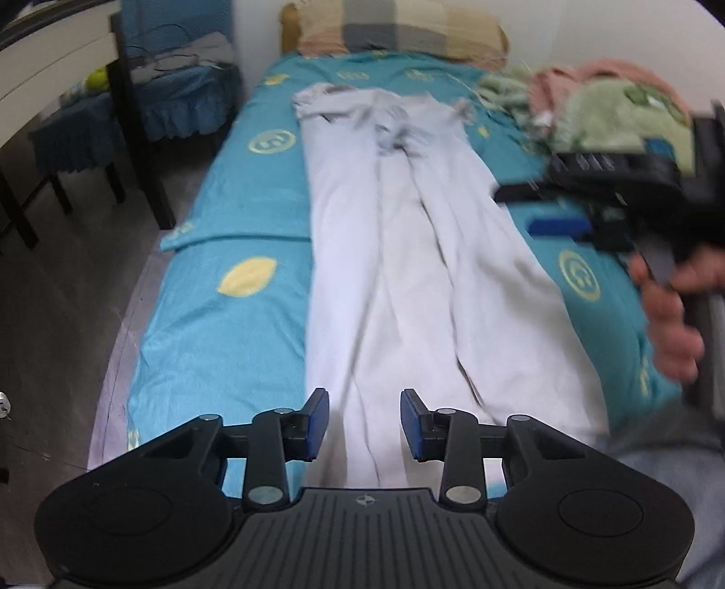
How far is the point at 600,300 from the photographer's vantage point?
0.358m

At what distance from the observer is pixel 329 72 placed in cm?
66.5

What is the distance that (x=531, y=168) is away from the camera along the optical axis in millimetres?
537

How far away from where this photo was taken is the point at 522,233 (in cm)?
39.4

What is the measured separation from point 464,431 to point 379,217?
12.00 inches

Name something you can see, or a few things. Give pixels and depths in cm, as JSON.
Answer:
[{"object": "checked tan-and-grey pillow", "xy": [399, 32], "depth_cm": 77.3}, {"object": "teal patterned sheet", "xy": [236, 317], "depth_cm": 29.0}]

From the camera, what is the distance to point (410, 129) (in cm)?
47.2

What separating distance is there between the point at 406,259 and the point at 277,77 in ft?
2.322

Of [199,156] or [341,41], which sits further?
[199,156]

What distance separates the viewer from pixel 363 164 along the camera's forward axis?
1.340 feet

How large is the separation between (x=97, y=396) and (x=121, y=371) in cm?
9.7

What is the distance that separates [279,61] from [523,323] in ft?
3.400

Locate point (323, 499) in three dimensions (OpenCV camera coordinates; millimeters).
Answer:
(-9, 37, 60)

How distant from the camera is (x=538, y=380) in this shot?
0.269m

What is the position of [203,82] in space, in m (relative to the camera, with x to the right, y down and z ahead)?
(-0.488, -0.703, 0.745)

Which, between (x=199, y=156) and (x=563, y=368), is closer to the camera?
(x=563, y=368)

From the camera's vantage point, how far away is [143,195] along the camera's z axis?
98.9 cm

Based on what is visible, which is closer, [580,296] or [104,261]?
[580,296]
